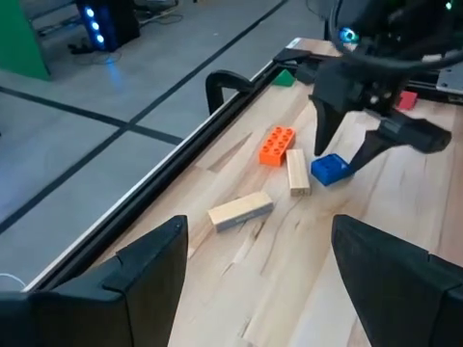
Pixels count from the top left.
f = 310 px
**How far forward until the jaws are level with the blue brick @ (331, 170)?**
That'd be 10.9 in.

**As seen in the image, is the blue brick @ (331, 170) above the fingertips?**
Yes.

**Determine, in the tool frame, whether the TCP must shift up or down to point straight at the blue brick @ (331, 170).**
Move the gripper down.

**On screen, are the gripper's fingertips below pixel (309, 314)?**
No.

